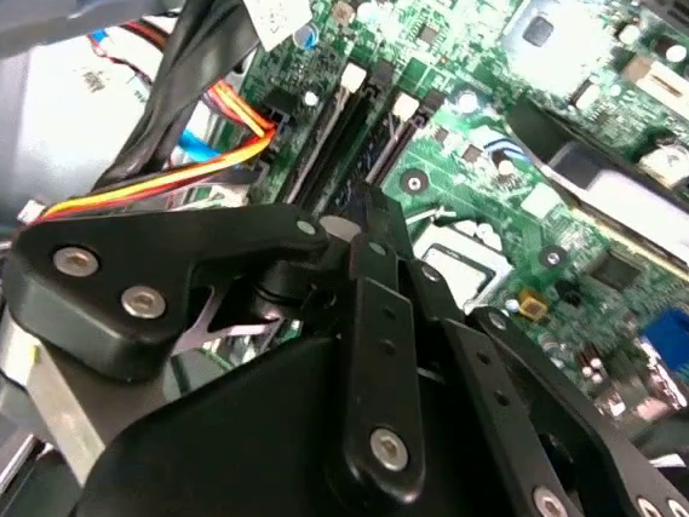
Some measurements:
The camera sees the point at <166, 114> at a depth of 12.4cm.
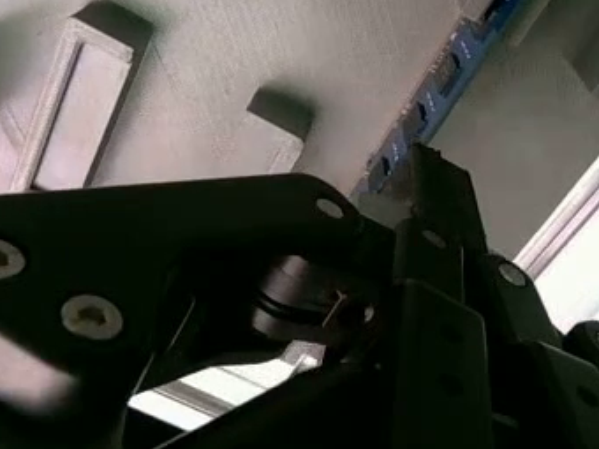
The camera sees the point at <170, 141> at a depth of 20.1cm.
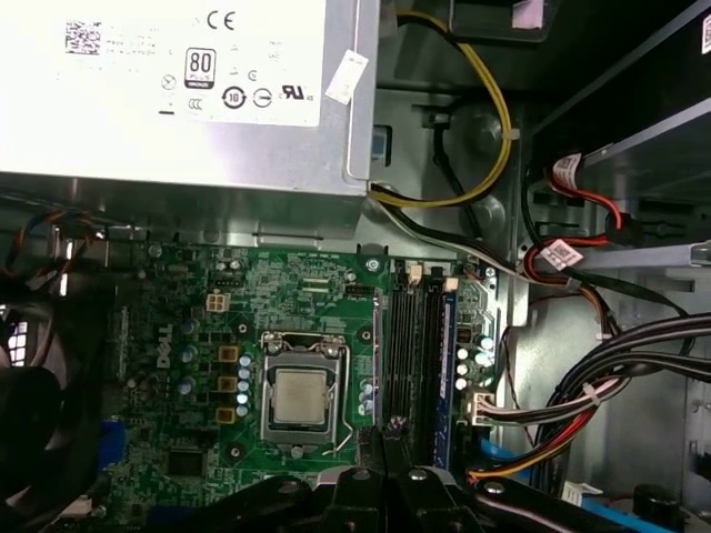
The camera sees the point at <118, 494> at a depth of 26.5cm.
